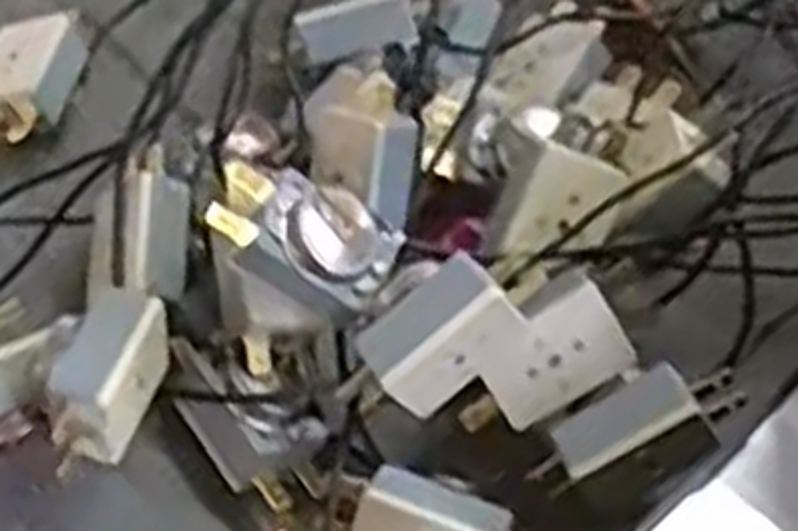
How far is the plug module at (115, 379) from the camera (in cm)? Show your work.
Edge pixels: (154, 296), (63, 470)
Real span ≈ 5.1 cm
Apparent span = √((154 − 63)² + (470 − 296)²) = 196 px
Focal length ≈ 1380 px
Distance from the camera = focal length × real span / apparent span = 1380 × 5.1 / 196 = 35.9 cm
